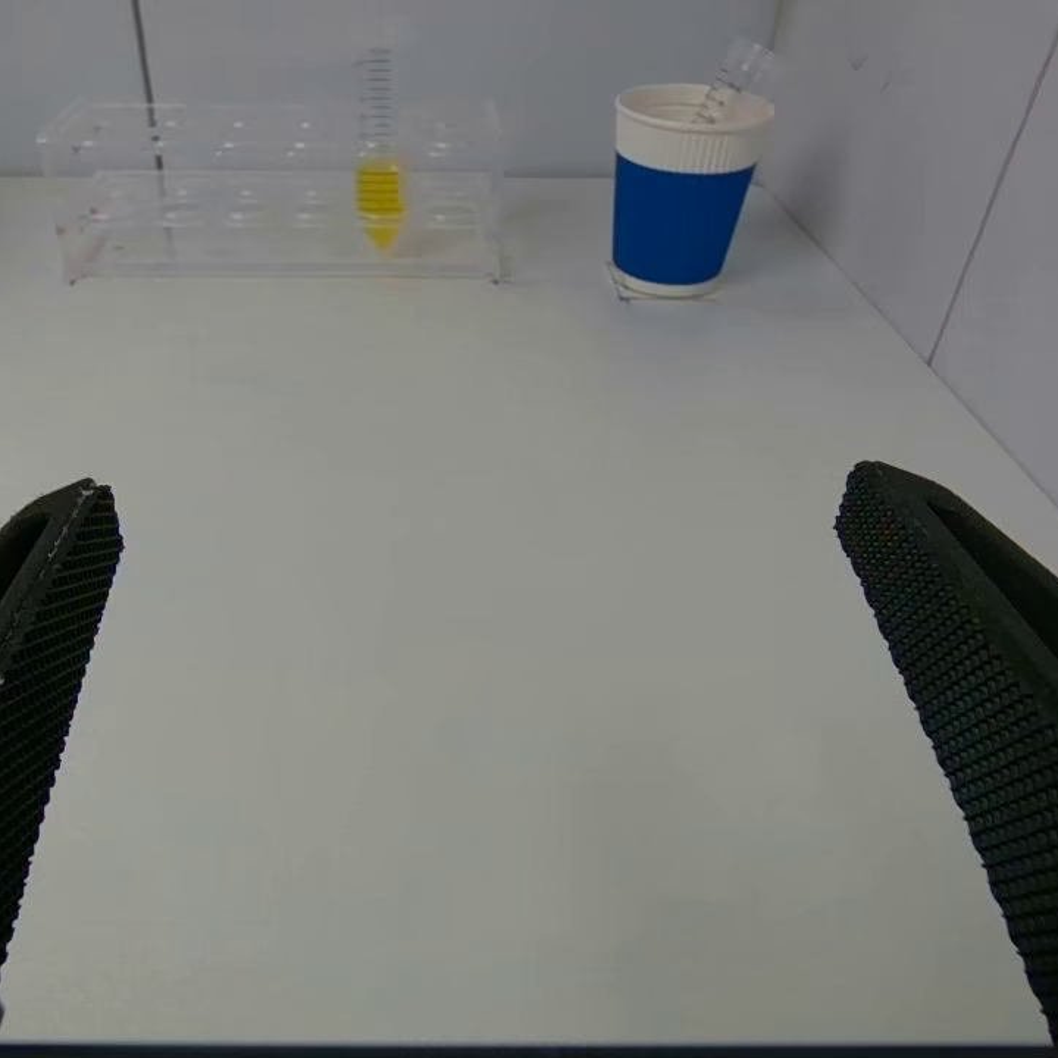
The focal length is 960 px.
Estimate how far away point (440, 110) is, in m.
0.629
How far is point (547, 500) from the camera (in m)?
0.365
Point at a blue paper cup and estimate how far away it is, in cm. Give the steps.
Position in the image: (682, 159)
Edge pixels: (689, 295), (695, 85)
Apparent size = sqrt((695 - 689)^2 + (295 - 85)^2) = 210 px
True size ≈ 10.8 cm
Distance = focal length * true size / apparent size = 960 * 10.8 / 210 = 49.4 cm
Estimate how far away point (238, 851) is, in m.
0.244
